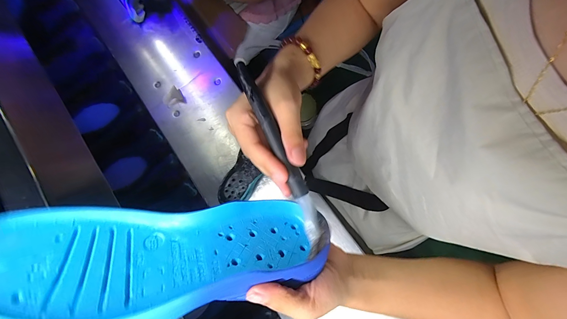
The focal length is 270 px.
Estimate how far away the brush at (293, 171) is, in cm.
22.6
